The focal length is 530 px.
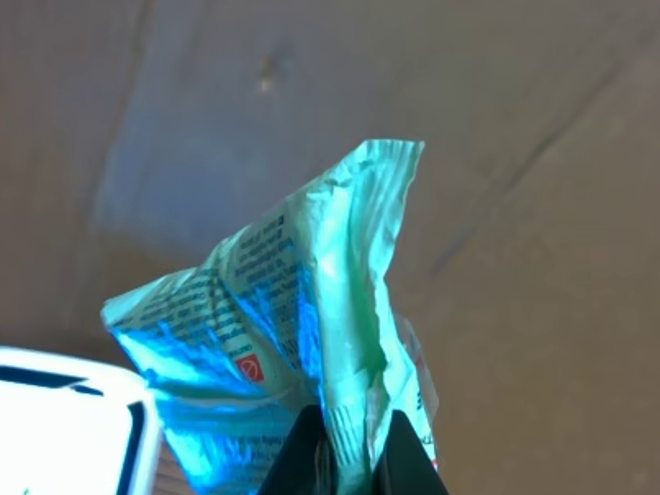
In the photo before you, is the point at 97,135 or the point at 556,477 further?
the point at 556,477

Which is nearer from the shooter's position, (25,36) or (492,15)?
(492,15)

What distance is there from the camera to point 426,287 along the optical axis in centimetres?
24.0

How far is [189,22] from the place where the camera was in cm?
18.2

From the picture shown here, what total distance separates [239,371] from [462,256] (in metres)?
0.14

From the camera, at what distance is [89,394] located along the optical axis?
22.2 cm

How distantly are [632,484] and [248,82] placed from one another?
1.035 feet

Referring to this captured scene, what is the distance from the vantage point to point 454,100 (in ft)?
0.61

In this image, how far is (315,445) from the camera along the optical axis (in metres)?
0.08

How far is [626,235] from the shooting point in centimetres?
20.7

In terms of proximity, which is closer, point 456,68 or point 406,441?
point 406,441

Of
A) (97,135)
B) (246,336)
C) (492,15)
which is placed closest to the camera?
(246,336)

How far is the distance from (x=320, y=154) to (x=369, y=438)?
0.472 ft

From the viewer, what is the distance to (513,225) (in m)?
0.21

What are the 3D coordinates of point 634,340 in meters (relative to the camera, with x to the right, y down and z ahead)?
(0.143, 0.043, 0.240)

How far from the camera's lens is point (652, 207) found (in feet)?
0.65

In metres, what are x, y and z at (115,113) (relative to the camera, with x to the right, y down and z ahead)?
(-0.082, -0.051, 0.209)

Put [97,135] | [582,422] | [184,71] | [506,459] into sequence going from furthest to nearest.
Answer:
[506,459] > [582,422] > [97,135] > [184,71]

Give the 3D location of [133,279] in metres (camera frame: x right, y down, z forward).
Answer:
(-0.095, 0.015, 0.263)

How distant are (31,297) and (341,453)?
0.845ft

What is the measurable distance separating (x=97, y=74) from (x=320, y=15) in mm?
87

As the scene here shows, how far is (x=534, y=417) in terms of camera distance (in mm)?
285

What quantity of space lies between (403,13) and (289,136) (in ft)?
0.20
